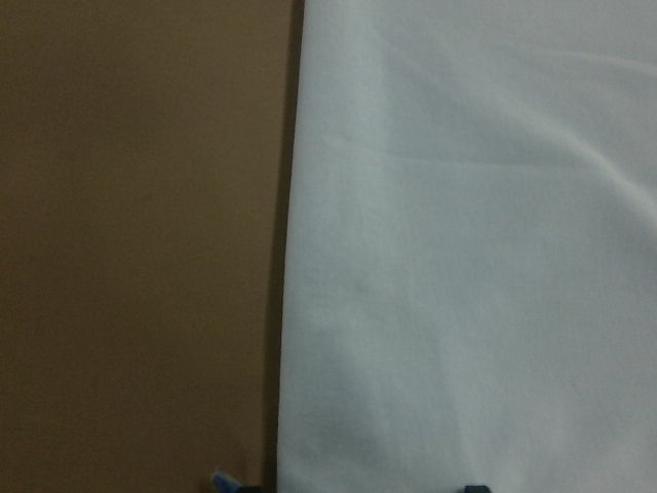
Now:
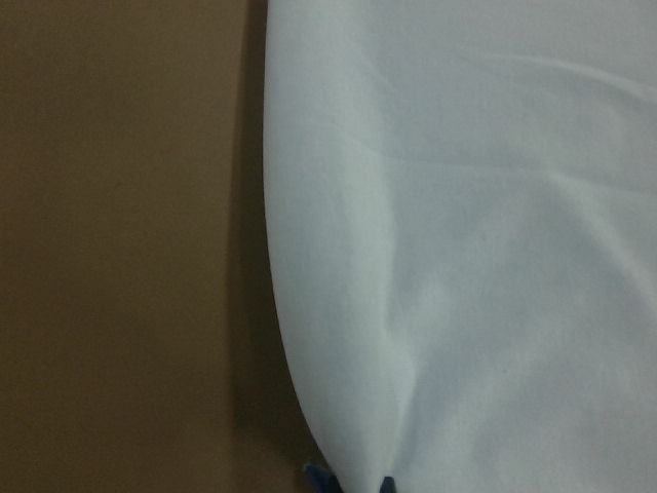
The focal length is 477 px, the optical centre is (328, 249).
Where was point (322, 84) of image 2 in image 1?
[369, 85]
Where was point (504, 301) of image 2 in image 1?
[569, 311]
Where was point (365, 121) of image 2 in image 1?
[415, 123]
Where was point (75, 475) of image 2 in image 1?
out of view
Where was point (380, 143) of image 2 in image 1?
[431, 145]
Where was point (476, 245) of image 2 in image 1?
[537, 252]
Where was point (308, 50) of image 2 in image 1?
[353, 51]
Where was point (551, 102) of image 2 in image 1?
[609, 98]
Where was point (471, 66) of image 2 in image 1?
[523, 63]
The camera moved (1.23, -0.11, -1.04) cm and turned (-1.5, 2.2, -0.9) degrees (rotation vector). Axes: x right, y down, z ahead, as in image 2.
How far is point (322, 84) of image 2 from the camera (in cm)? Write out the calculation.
Same point in image 1: (369, 85)
Lens distortion: small
Corrected for the turn = (369, 85) rotated by (1.5, -2.2, 0.9) degrees = (354, 72)
Disparity in x = 354 - 322 = 32 px
Pixels from centre = 354 - 328 = 26 px
Depth = (focal length · move right - pixels from centre · move ahead) / disparity = (477 · 1.23 - 26 · (-1.04)) / 32 = (586.71 - (-27.04)) / 32 = 613.75 / 32 = 19.2 cm
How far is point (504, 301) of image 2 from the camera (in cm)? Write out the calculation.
Same point in image 1: (569, 311)
Lens distortion: small
Corrected for the turn = (569, 311) rotated by (1.5, -2.2, 0.9) degrees = (545, 301)
Disparity in x = 545 - 504 = 41 px
Pixels from centre = 545 - 328 = 217 px
Depth = (focal length · move right - pixels from centre · move ahead) / disparity = (477 · 1.23 - 217 · (-1.04)) / 41 = (586.71 - (-225.68)) / 41 = 812.39 / 41 = 19.8 cm
